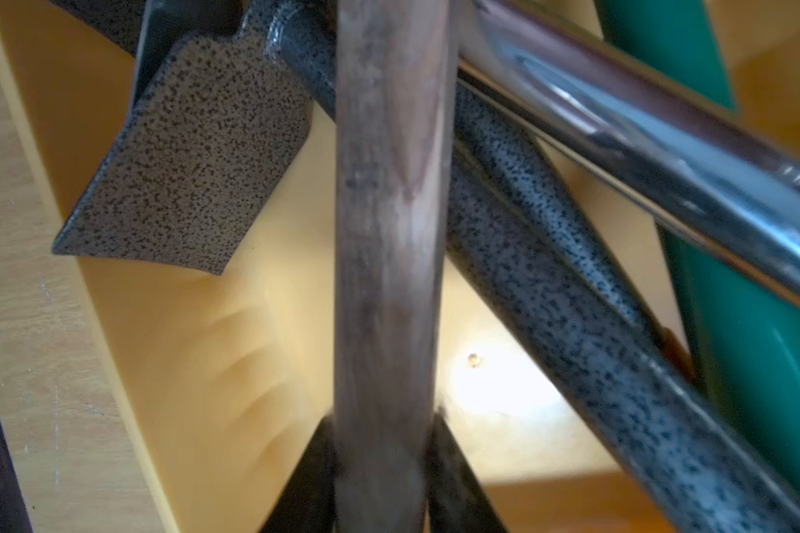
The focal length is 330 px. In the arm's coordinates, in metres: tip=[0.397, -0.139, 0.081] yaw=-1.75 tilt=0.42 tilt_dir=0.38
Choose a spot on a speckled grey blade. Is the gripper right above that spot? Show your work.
Speckled grey blade: pixel (190, 162)
Going straight down, the gripper lands at: (406, 336)
Offset right in the picture ~ -0.075 m
Offset up in the picture ~ 0.076 m
Picture right, in the arm's axes = (cos(yaw), sin(yaw)) = (cos(-1.75), sin(-1.75)) = (-0.178, -0.984)
Picture up, in the arm's axes = (-sin(yaw), cos(yaw)) = (0.984, -0.178)
Move = offset right * picture right + offset up * picture up = -0.075 * (-0.178, -0.984) + 0.076 * (0.984, -0.178) = (0.088, 0.060) m
New position = tip + move = (0.397, -0.139) + (0.088, 0.060) = (0.485, -0.079) m
Distance to move = sqrt(0.088**2 + 0.060**2) = 0.107 m
Lined up (within 0.02 m)? 0.107 >= 0.02, so no
